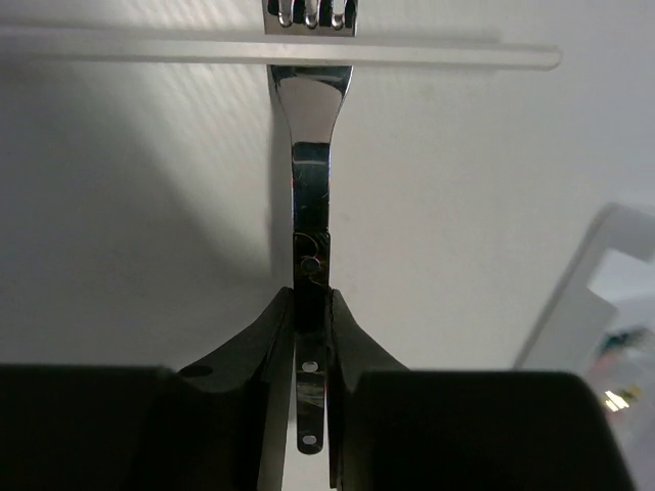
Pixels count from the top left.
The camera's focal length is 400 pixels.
The surface at (412, 149) is further than the surface at (77, 306) by how much, in mm? -> Roughly 35mm.
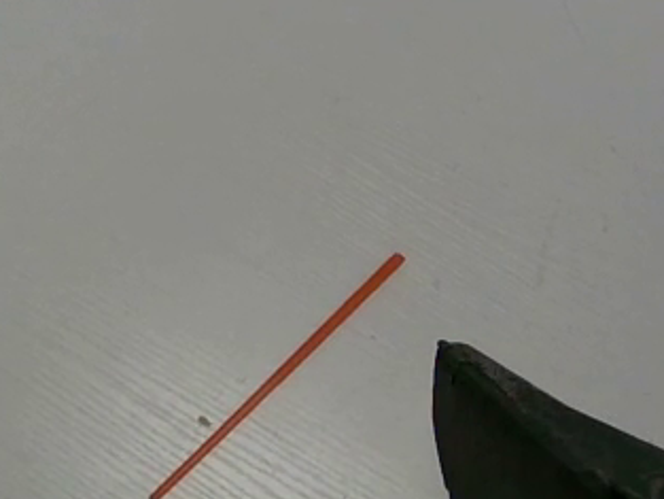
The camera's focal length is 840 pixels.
The surface at (105, 476) is further than the surface at (474, 449) by how much, in mm? -> Roughly 250mm.
